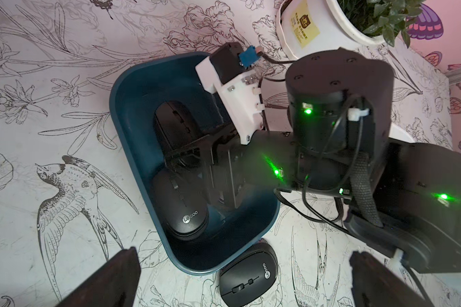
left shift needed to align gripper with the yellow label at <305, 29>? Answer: No
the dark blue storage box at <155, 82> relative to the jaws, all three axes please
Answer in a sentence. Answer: Shift 0.127 m left, 0.004 m up and 0.257 m forward.
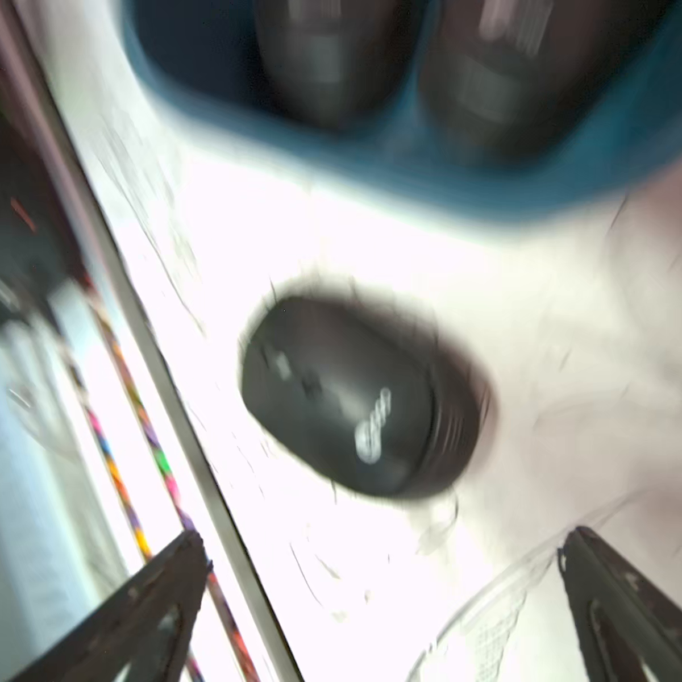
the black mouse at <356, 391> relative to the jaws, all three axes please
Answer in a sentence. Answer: Shift 0.010 m left, 0.015 m up and 0.044 m forward.
